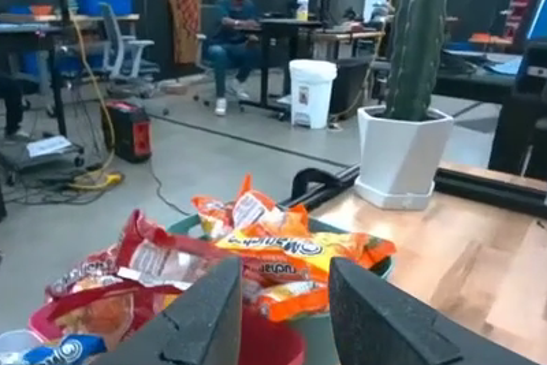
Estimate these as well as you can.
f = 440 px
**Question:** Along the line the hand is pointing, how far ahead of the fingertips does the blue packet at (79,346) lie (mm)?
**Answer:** 125 mm.

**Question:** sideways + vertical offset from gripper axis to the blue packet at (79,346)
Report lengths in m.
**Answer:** Left 0.112 m; down 0.121 m.

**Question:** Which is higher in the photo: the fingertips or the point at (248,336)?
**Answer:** The fingertips.

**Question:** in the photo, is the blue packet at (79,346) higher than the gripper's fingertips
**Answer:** No.

